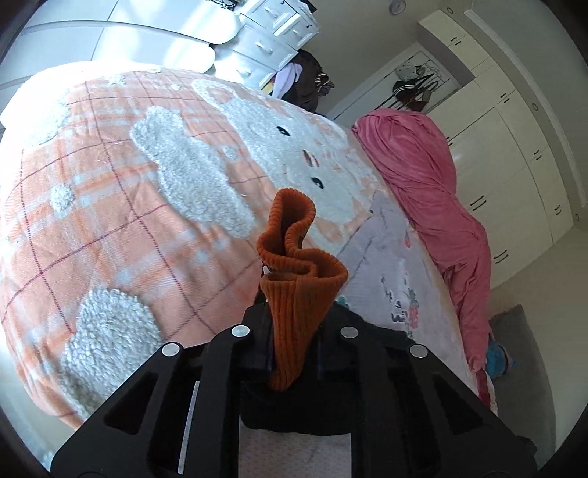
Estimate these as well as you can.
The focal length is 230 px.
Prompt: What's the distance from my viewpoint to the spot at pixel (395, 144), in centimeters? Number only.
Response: 107.0

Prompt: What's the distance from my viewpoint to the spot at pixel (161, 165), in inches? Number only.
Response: 6.6

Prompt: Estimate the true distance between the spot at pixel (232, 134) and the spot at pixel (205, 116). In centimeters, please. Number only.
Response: 4.7

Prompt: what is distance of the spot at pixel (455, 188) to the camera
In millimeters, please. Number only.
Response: 1179

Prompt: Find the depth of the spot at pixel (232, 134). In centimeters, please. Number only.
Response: 27.1

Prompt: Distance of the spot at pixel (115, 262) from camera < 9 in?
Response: yep

